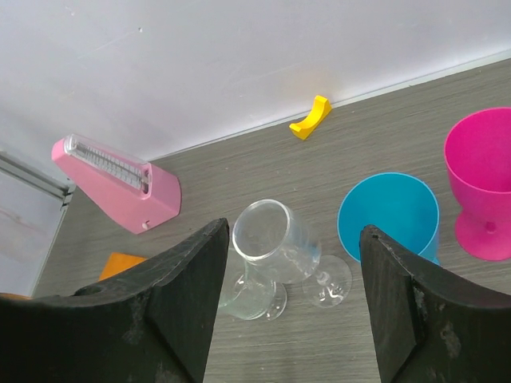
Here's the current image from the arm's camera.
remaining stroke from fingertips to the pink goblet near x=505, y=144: 14.6 cm
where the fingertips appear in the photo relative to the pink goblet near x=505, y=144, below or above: Below
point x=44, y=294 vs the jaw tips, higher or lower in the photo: Lower
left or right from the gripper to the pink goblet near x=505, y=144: Right
